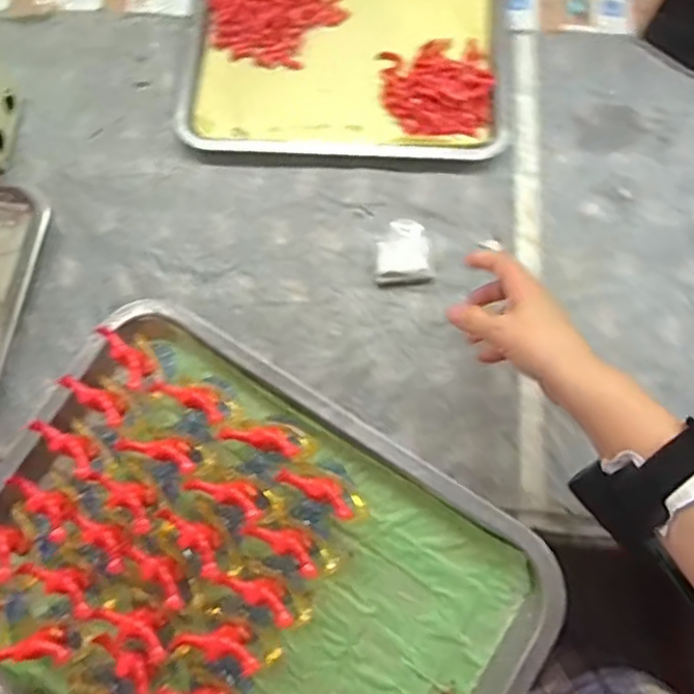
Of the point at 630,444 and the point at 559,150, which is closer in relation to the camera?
the point at 630,444

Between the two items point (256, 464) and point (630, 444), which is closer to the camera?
point (630, 444)

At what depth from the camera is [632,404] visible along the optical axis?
15.75 inches

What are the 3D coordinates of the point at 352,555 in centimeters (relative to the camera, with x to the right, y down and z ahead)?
(0.4, 13.1, 45.0)

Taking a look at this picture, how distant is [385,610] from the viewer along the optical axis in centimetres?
44.4

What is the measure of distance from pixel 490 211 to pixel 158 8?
0.392 metres

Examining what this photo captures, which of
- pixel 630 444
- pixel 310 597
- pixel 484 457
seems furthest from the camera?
pixel 484 457

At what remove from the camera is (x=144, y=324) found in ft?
1.604

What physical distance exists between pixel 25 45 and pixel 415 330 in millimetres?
478

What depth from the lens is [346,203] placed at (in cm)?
60.5

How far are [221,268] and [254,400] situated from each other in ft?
0.547

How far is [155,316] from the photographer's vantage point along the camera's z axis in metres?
0.481

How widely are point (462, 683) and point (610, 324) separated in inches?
11.95

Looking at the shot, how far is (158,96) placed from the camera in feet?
2.091

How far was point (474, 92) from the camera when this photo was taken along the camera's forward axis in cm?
61.1

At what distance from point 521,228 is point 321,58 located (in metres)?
0.258

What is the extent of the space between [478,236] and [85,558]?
1.281ft

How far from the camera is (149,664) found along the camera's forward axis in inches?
16.58

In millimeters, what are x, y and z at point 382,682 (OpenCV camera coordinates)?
(22, 200, 435)

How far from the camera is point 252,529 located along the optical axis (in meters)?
0.424

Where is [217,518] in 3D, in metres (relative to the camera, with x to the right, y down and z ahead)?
(-0.082, 0.107, 0.449)

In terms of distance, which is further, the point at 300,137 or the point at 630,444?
the point at 300,137

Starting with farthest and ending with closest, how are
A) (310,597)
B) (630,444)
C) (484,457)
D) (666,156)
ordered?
(666,156), (484,457), (310,597), (630,444)
